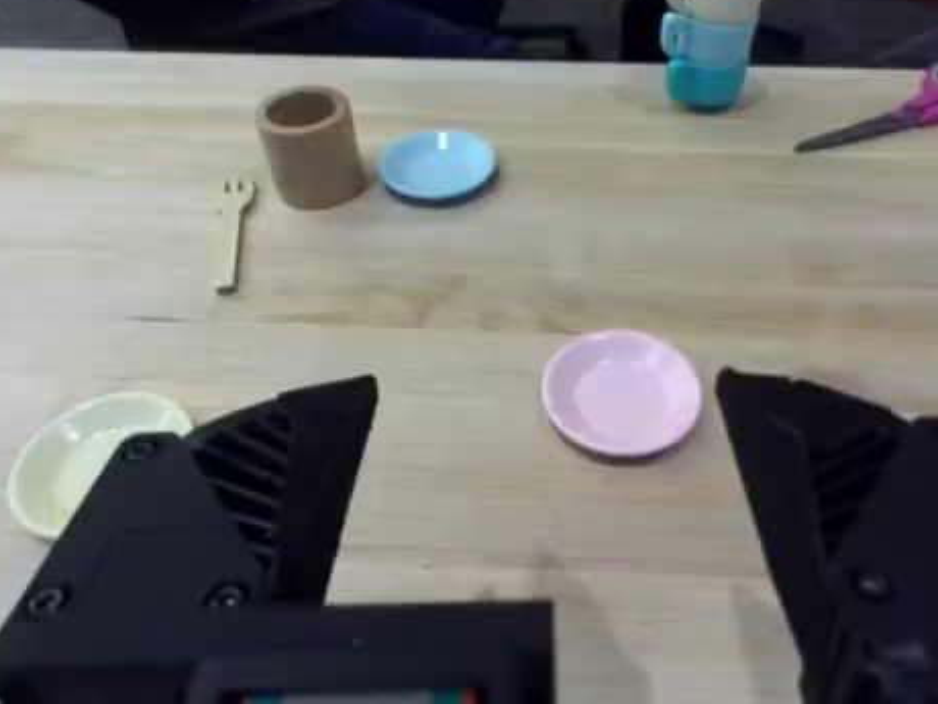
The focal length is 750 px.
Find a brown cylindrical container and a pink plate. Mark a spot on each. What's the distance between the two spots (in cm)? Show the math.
Brown cylindrical container: pixel (302, 115), depth ≈ 48.9 cm
Pink plate: pixel (620, 380), depth ≈ 38.2 cm
Gap in the image plane ≈ 25.8 cm
Depth gap = 48.9 - 38.2 = 10.7 cm
Distance = sqrt(gap in the image plane^2 + depth gap^2) = sqrt(25.8^2 + 10.7^2) = 27.9 cm
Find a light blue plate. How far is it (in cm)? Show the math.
Position in the image: (439, 164)
Opposite edges: (380, 166), (494, 166)
Apparent span = 494 - 380 = 114 px
Real span ≈ 7.8 cm
Depth = focal length * real span / apparent span = 750 * 7.8 / 114 = 51.3 cm
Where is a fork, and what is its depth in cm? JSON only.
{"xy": [235, 200], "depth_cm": 49.4}
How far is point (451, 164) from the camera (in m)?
0.517
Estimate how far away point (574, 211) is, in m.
0.487
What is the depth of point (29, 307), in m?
0.429
